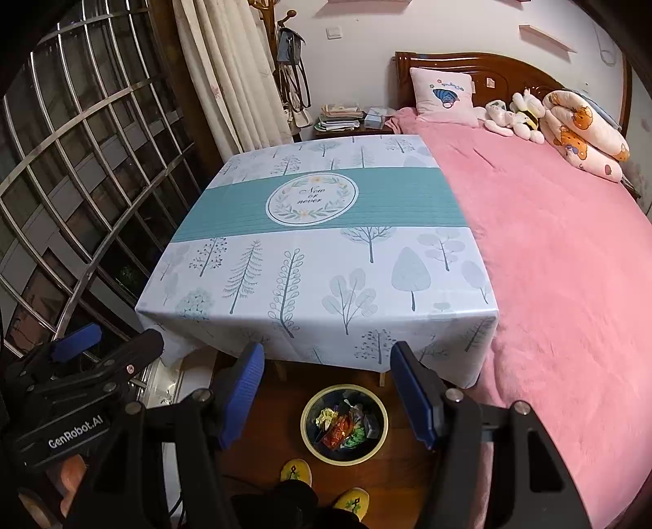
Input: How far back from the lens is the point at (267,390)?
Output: It's 89.6 centimeters away.
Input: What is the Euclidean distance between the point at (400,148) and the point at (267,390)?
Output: Roughly 95.8 centimeters in a straight line.
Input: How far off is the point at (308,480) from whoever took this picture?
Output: 64.0 centimeters or so.
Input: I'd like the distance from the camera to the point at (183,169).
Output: The point at (183,169) sits about 81.2 centimeters away.
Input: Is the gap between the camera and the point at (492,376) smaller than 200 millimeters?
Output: No
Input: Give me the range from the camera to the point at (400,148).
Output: Estimated at 60.2 centimeters.
